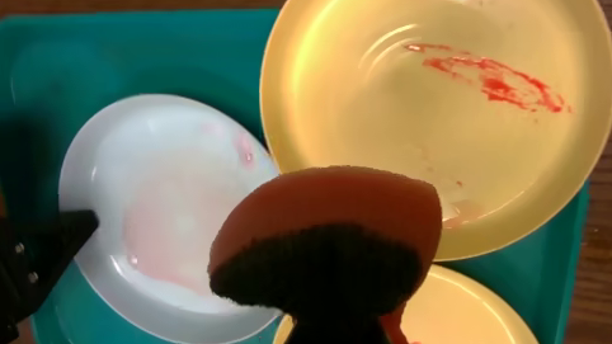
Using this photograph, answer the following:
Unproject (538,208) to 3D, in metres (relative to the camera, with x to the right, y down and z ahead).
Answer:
(0.132, 0.021, 0.223)

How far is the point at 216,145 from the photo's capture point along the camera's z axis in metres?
0.290

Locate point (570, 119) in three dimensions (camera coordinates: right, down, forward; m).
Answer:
(0.142, -0.028, 0.211)

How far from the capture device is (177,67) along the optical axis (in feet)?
0.931

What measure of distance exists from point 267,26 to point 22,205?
10.04 inches

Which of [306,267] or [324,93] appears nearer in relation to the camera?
[306,267]

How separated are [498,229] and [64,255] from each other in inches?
11.44

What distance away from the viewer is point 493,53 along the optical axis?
0.215 metres

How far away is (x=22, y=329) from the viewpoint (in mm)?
397

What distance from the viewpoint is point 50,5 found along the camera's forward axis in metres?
0.301

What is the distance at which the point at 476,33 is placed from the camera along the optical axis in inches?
8.44

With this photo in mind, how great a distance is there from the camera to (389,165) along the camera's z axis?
0.252 metres

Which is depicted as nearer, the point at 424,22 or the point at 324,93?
the point at 424,22

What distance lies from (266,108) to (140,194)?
134mm

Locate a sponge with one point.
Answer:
(329, 236)

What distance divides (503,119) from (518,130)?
0.034 feet

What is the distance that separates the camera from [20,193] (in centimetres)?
34.7

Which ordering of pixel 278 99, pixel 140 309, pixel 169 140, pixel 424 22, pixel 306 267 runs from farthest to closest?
pixel 140 309
pixel 169 140
pixel 278 99
pixel 424 22
pixel 306 267
